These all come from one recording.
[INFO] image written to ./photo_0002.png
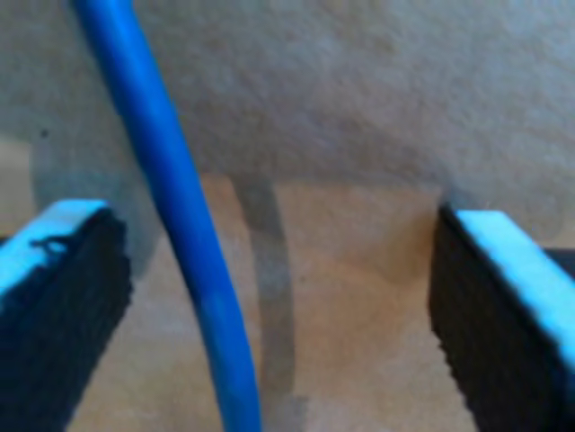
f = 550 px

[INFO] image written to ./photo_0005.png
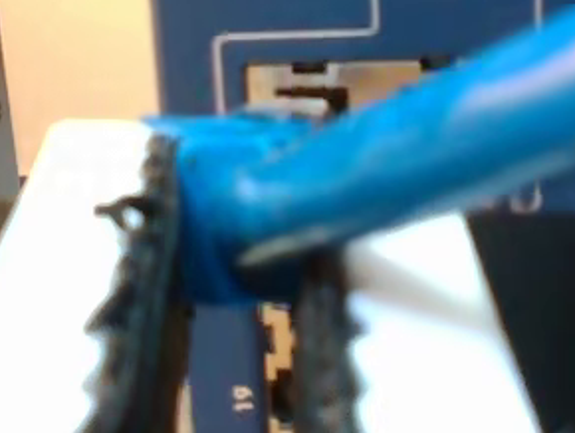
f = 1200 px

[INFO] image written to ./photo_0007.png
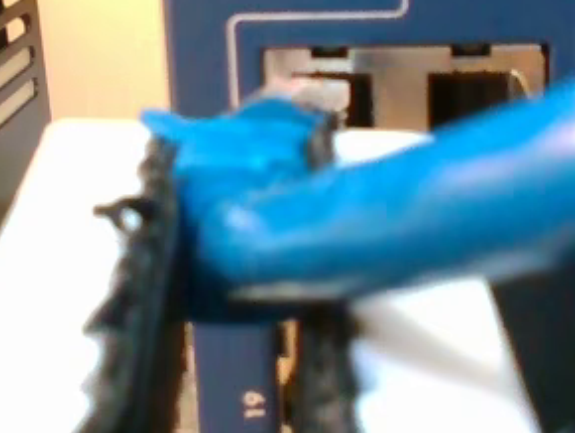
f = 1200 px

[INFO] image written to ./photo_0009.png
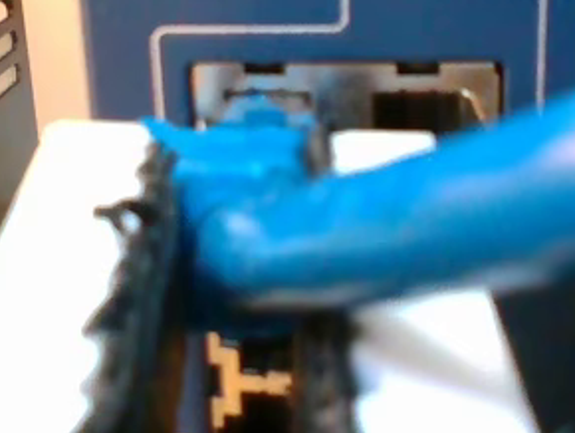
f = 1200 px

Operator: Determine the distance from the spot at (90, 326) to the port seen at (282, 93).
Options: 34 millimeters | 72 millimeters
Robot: 34 millimeters
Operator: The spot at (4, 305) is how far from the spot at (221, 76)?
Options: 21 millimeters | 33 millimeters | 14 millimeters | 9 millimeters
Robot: 33 millimeters
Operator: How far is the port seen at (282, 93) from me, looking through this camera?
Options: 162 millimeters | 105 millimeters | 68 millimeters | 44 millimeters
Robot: 105 millimeters
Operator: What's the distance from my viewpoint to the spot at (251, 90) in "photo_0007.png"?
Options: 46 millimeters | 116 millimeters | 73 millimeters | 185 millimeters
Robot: 116 millimeters
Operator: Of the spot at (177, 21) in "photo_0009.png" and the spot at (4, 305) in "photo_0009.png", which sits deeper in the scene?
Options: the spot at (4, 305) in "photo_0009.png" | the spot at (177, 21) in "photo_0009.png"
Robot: the spot at (177, 21) in "photo_0009.png"
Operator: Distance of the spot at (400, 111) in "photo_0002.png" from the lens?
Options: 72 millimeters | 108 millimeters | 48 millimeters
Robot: 108 millimeters
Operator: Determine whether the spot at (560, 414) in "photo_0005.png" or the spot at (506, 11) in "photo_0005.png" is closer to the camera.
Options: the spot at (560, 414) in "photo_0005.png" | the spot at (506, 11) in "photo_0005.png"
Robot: the spot at (560, 414) in "photo_0005.png"
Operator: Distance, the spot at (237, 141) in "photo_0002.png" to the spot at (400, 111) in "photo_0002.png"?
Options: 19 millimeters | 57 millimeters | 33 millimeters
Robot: 33 millimeters
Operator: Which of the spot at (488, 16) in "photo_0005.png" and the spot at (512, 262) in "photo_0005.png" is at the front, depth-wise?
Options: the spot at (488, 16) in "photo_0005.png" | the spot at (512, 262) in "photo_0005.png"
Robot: the spot at (512, 262) in "photo_0005.png"
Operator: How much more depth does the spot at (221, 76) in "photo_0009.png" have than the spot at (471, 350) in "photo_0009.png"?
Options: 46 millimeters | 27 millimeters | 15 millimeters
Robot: 27 millimeters
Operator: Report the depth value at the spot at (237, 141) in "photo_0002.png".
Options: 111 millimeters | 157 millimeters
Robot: 111 millimeters
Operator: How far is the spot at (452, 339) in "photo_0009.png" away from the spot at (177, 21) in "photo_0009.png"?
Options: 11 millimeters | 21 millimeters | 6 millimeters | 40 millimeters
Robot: 40 millimeters
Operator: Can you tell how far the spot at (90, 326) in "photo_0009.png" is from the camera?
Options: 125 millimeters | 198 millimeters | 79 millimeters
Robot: 79 millimeters
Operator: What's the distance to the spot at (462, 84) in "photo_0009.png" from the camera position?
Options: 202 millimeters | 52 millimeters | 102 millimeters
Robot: 102 millimeters
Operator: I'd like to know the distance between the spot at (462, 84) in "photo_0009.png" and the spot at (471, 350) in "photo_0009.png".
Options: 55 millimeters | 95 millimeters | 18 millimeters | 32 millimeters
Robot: 32 millimeters
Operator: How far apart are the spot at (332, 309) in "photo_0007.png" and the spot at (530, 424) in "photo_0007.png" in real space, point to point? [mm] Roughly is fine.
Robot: 17 millimeters
